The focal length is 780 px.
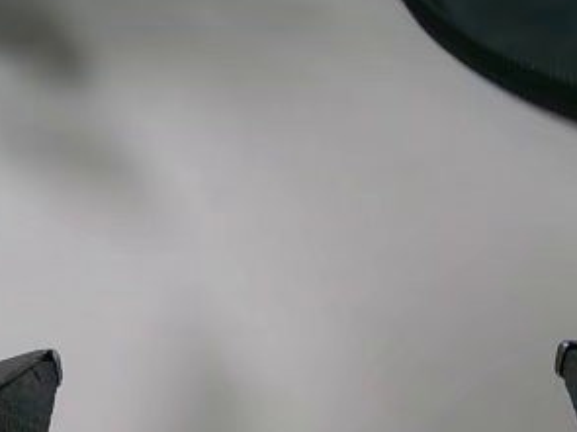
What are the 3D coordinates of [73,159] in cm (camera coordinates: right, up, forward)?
(-5.9, 1.5, 21.0)

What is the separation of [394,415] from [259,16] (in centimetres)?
13.5

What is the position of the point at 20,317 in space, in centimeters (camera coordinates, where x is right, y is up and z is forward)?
(-6.4, -2.4, 17.8)

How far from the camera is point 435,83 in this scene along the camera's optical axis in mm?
212

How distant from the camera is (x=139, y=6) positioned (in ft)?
0.82

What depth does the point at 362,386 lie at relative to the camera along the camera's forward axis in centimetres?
15.8

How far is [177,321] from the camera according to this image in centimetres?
17.3

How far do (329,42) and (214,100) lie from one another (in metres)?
0.04

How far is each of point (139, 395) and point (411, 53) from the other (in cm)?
12.1

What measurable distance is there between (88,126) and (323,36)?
7.2 centimetres

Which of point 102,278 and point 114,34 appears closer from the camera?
point 102,278

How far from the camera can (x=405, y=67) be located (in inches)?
8.56

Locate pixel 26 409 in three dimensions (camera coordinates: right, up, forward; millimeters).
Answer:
(-31, -23, 86)

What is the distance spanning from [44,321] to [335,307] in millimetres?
68

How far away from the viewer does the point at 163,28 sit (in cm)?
24.2

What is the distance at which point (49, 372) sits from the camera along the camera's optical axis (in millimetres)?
99

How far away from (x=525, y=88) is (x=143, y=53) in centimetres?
10.9

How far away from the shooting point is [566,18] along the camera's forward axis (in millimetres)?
220

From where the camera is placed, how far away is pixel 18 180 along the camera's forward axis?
207 millimetres
